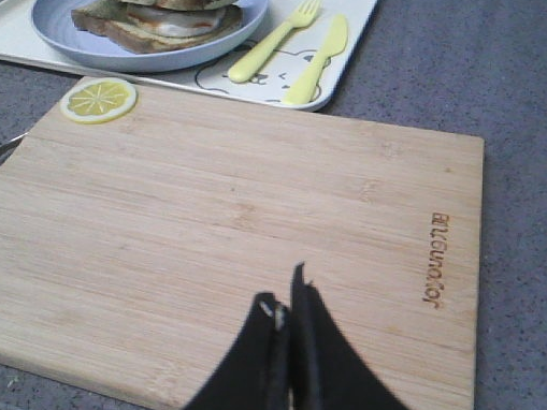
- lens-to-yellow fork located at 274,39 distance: 0.499 m
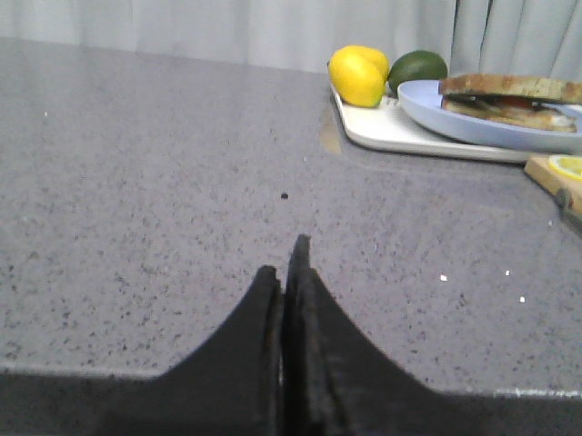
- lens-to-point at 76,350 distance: 0.188 m
